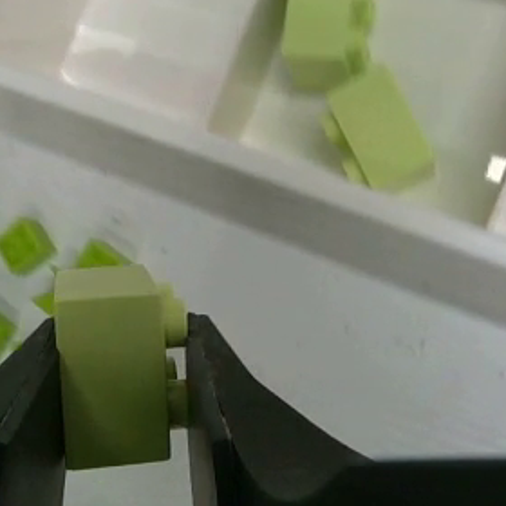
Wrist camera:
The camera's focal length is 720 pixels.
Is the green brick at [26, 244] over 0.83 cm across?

yes

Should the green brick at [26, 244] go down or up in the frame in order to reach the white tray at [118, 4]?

up

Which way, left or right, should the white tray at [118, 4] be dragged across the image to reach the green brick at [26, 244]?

left

